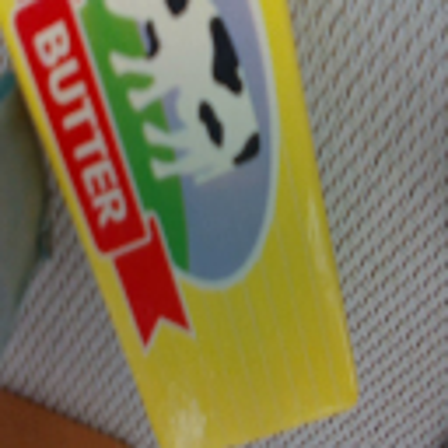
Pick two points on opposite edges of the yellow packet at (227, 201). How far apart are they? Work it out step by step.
Physical size ~ 3.6 cm
Opposite edges: (78, 230), (315, 185)
Size in the image = sqrt((315 - 78)**2 + (230 - 185)**2) = 241 px
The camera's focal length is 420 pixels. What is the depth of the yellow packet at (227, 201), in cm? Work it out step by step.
Distance from the camera = focal length * physical size / size in the image = 420 * 3.6 / 241 = 6.3 cm
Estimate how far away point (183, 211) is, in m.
0.06
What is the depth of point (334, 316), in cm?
6.7
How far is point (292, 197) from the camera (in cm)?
6.1
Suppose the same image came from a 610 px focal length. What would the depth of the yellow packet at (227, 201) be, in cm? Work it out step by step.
Distance from the camera = focal length * physical size / size in the image = 610 * 3.6 / 241 = 9.1 cm
